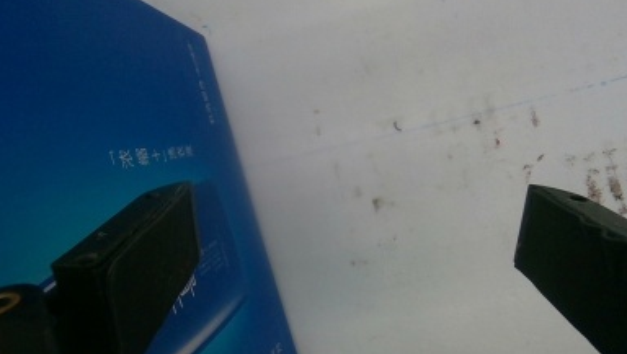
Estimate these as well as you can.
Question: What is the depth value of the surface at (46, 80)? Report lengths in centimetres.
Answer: 10.4 cm

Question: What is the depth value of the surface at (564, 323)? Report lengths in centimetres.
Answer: 21.8 cm

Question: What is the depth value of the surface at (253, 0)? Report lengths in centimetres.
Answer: 21.7 cm

